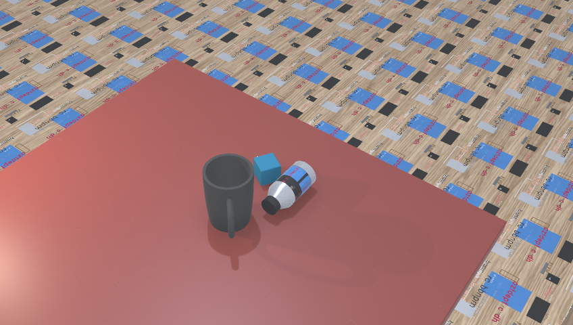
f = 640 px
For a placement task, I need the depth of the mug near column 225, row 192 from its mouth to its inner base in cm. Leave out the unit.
10.4

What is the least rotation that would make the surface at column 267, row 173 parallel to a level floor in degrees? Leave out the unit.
89

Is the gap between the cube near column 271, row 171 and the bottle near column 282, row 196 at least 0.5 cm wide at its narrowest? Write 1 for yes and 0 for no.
1

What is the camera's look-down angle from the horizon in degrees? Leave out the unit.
44

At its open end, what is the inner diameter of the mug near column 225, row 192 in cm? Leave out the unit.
7.0

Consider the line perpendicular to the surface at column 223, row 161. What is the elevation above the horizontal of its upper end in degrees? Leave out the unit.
0

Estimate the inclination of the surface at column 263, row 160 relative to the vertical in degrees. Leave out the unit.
90

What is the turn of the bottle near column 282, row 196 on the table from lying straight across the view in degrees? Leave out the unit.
54

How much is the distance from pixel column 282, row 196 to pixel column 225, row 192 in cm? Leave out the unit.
11.9

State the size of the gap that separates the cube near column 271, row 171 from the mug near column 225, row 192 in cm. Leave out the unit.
4.9

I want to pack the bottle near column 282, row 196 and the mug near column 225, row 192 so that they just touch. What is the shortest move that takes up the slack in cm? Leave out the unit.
1.6

